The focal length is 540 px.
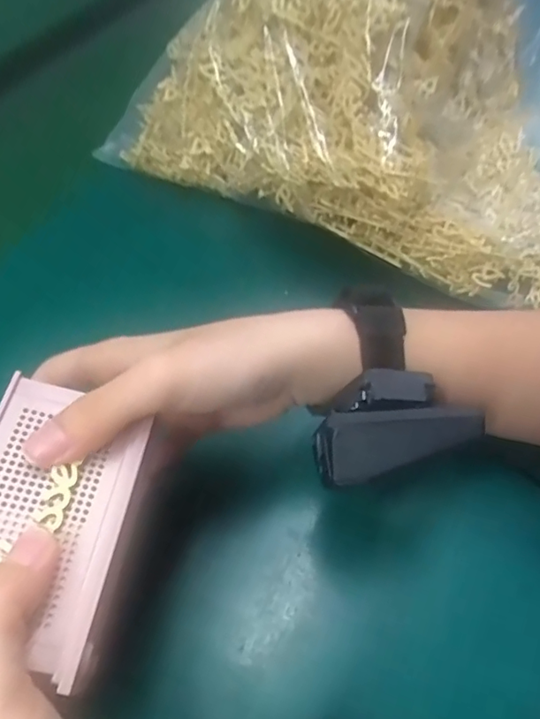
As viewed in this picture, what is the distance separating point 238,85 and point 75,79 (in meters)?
1.266

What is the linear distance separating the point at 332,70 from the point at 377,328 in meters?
0.209

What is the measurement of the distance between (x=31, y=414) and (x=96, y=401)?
0.031m

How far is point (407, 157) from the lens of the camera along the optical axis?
366 millimetres

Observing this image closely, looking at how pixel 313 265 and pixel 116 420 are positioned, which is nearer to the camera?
pixel 116 420

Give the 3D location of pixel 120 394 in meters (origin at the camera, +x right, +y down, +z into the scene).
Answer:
(-0.054, 0.013, 0.203)

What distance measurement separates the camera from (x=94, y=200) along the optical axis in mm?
494

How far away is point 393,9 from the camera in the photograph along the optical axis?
357 mm

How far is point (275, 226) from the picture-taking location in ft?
1.415

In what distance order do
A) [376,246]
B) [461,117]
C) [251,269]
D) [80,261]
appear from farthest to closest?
[80,261]
[251,269]
[461,117]
[376,246]

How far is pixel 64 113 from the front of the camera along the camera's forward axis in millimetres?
1485

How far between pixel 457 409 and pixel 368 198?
0.594 ft

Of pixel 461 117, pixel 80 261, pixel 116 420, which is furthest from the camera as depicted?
pixel 80 261

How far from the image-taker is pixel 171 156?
0.438m

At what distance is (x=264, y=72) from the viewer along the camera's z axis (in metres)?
0.362

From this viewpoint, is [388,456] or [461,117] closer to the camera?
[388,456]

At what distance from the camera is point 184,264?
50.1 centimetres

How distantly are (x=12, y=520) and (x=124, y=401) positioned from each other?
5.6cm

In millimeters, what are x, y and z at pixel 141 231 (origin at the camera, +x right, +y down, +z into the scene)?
(-110, -110, 497)

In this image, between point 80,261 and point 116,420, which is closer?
point 116,420

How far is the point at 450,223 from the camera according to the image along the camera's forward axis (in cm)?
36.0

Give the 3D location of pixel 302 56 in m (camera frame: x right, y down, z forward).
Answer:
(0.023, -0.194, 0.365)

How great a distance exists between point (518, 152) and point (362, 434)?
316 millimetres
